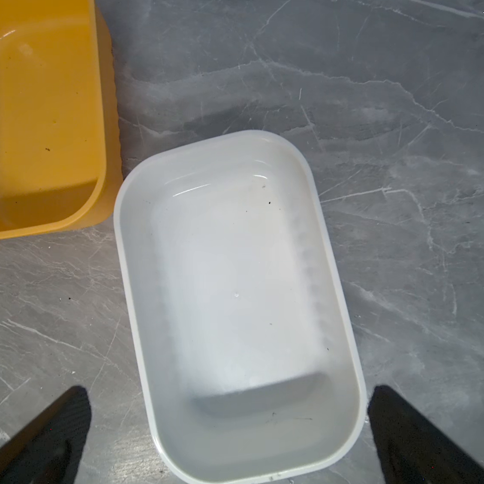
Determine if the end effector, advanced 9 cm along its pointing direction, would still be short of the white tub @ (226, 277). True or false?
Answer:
True.
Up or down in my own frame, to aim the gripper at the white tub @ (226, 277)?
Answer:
Down.
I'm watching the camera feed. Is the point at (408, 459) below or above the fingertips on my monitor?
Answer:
Below.
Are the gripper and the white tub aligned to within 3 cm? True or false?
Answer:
False.
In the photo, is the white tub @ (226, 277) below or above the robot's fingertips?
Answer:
Above.
